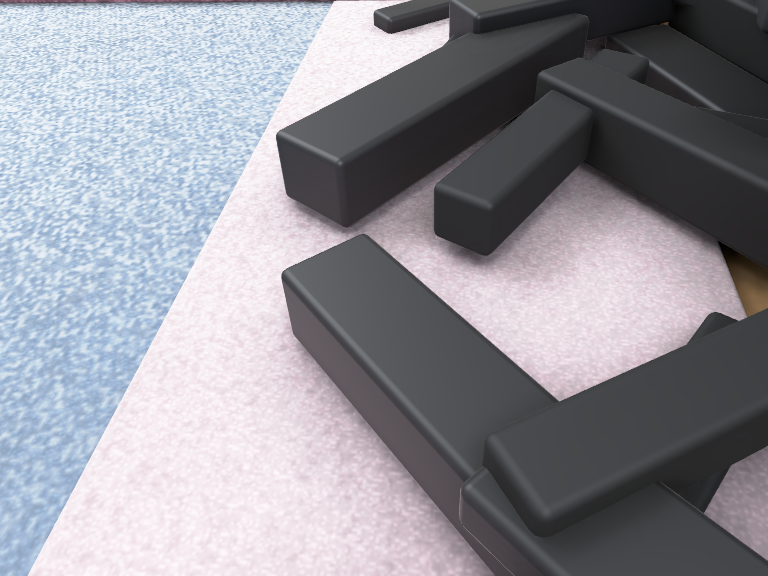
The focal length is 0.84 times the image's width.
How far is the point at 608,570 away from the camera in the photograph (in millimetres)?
165

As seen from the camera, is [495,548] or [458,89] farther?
[458,89]

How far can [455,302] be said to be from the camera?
30.8 centimetres

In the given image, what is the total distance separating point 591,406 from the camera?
0.189 metres

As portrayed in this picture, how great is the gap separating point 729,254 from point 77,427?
1.050ft

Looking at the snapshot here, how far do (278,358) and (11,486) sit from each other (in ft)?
0.370

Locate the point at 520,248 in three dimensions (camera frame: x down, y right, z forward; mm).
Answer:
(-20, 70, 334)

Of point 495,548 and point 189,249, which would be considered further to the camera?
point 189,249

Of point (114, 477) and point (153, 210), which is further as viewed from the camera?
point (153, 210)

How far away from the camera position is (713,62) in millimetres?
429

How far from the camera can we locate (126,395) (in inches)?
10.87

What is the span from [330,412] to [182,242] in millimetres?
149

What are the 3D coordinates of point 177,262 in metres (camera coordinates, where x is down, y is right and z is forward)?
(-0.014, -0.109, 0.344)

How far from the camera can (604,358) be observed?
0.911ft

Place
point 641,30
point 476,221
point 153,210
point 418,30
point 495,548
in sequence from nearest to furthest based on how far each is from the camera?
1. point 495,548
2. point 476,221
3. point 153,210
4. point 641,30
5. point 418,30

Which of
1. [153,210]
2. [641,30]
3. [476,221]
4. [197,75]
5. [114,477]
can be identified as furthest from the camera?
[197,75]

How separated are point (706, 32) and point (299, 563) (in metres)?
0.439

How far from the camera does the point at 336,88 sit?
1.581 feet

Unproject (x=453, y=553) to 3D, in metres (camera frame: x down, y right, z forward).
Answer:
(0.089, 0.023, 0.218)

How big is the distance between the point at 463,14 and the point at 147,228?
247 millimetres

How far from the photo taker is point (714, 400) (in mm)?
188

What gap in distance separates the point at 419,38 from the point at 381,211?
246 millimetres

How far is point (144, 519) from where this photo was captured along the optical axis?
0.233 meters
